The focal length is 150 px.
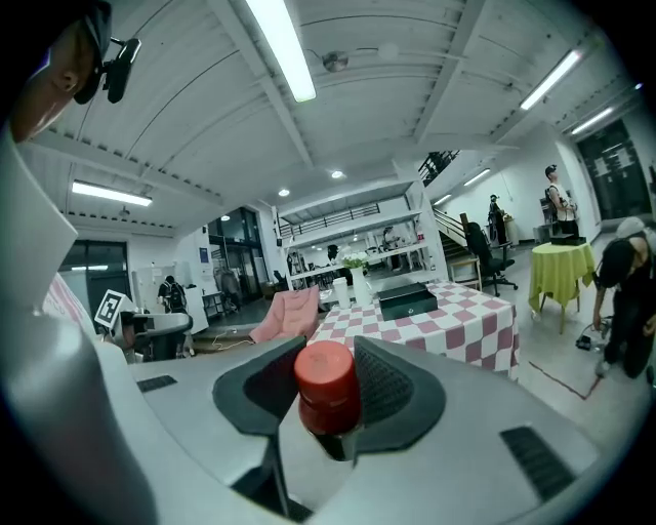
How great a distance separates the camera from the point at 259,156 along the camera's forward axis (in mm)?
1981

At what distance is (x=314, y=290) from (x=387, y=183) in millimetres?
1637

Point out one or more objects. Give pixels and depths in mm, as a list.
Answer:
- small bottle [328, 394]: 79 mm

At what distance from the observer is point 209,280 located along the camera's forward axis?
3.91 m

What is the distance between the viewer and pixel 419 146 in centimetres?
213.0

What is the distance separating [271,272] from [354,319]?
20.311ft

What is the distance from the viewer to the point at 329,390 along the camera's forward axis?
0.08 meters

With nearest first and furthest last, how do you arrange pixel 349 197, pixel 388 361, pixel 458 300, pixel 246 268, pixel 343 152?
1. pixel 388 361
2. pixel 458 300
3. pixel 349 197
4. pixel 343 152
5. pixel 246 268

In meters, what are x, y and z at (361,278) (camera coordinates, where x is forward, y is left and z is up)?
(0.921, -0.196, -0.100)

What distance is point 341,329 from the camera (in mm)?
663

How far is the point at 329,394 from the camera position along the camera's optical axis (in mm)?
79

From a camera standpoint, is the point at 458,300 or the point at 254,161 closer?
the point at 458,300

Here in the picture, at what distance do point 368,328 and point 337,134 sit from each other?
2.59 metres

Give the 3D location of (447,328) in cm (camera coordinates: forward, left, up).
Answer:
(41.4, -39.1, -22.0)

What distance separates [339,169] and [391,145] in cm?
101.5

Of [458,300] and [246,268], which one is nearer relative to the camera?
[458,300]

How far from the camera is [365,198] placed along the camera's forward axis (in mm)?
2124

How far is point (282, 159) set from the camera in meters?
2.21
